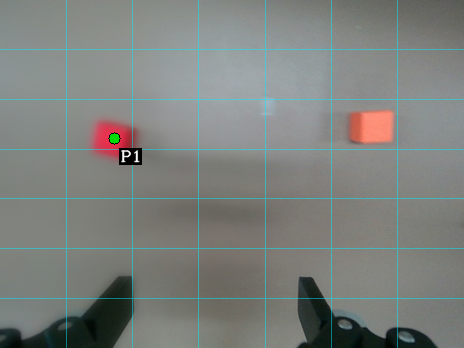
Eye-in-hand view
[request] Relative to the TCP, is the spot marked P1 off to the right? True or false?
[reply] False.
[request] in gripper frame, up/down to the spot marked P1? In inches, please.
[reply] Up by 3.9 inches.
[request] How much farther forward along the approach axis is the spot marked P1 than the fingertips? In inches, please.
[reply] 11.7 inches.
